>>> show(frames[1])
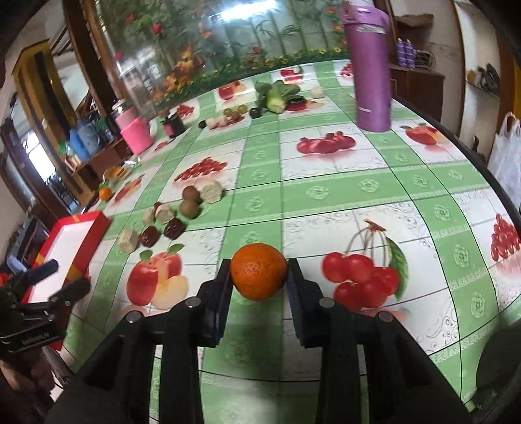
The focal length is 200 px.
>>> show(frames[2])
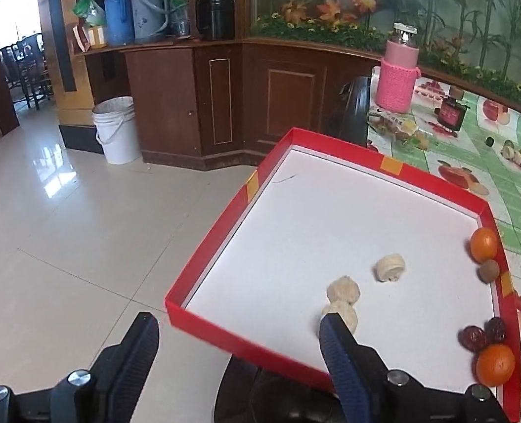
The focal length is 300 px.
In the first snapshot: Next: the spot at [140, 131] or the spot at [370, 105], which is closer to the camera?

The spot at [370, 105], it seems.

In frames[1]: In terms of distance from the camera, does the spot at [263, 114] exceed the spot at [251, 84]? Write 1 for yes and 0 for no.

0

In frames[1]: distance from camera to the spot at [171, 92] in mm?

Roughly 1132 mm from the viewpoint.

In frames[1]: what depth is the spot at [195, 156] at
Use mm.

Looks like 353 mm.

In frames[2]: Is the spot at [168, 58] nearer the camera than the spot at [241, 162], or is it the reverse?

Should be the spot at [168, 58].

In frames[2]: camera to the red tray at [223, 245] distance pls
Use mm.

The red tray at [223, 245] sits about 229 mm away.

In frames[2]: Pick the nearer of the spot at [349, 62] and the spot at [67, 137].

Pretty sure it's the spot at [349, 62].

